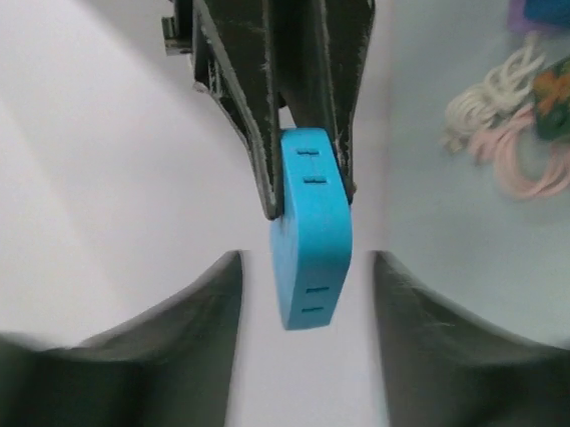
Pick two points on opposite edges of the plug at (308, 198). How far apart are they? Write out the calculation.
Actual size ≈ 6.7 cm
Edge pixels: (305, 128), (316, 327)
Size in the image = √((316 - 305)² + (327 - 128)²) = 199 px
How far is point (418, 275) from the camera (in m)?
0.669
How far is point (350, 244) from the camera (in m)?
0.122
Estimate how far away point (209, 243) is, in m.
0.708
